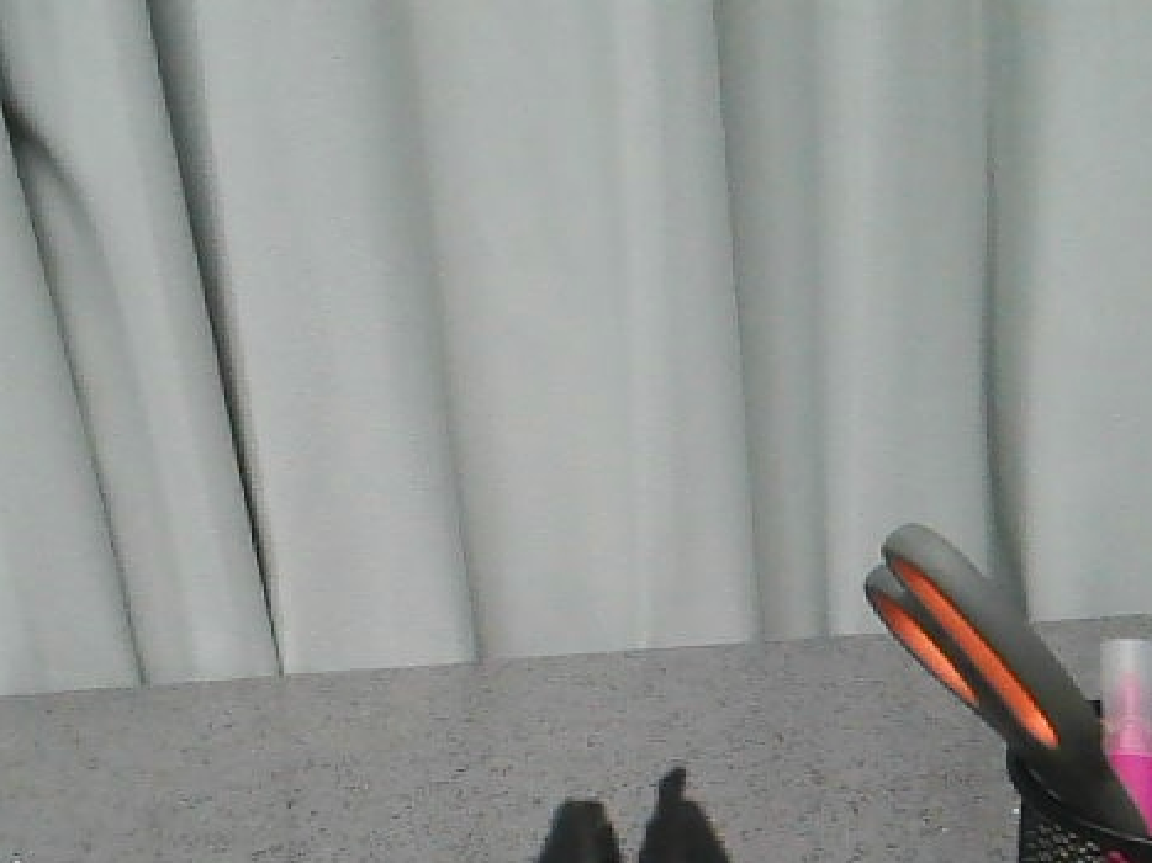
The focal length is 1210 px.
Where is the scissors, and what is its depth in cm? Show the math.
Pixel: (931, 597)
Opposite edges: (884, 551), (1134, 800)
Span in the image = √((1134 − 884)² + (800 − 551)²) = 353 px
Real span ≈ 9.0 cm
Distance from the camera = focal length × real span / span in the image = 1210 × 9.0 / 353 = 30.8 cm
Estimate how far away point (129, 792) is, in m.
0.54
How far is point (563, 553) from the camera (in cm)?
67.4
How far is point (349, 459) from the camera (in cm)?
62.1
